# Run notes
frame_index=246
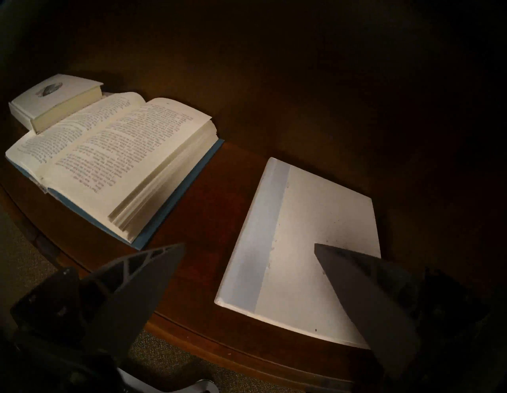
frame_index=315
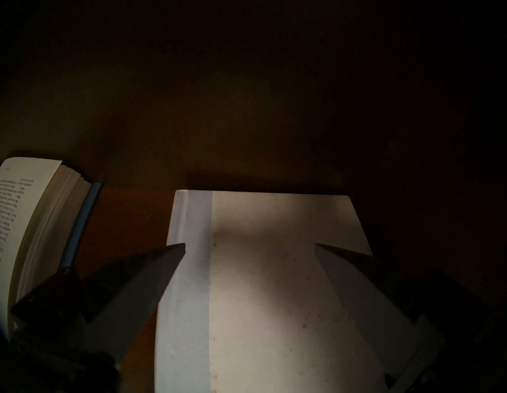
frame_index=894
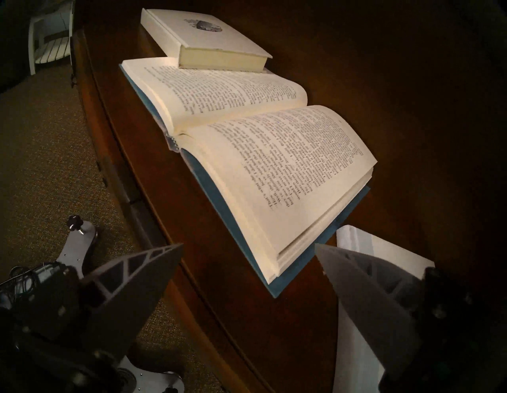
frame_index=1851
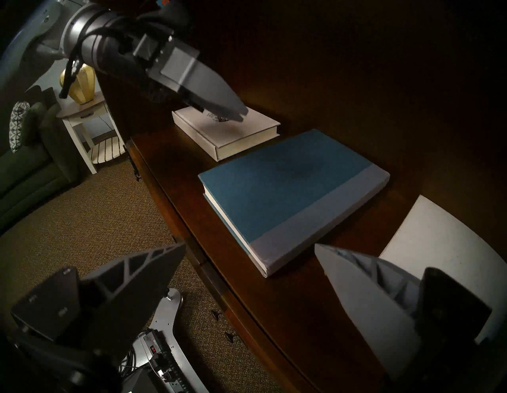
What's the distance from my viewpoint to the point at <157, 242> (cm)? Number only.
112.9

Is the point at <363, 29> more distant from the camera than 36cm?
no

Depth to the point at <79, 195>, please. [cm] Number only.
145.1

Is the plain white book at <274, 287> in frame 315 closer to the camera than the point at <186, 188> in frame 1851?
yes

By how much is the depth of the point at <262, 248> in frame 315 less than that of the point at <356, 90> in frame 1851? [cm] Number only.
9.6

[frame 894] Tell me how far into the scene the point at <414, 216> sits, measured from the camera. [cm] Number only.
25.3

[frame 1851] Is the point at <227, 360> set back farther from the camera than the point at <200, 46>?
yes

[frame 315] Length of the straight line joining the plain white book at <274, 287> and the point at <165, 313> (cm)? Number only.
8.4

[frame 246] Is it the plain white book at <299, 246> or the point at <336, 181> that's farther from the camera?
point at <336, 181>

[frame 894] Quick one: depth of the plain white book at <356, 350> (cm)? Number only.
13.7

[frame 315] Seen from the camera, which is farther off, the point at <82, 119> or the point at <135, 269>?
point at <82, 119>

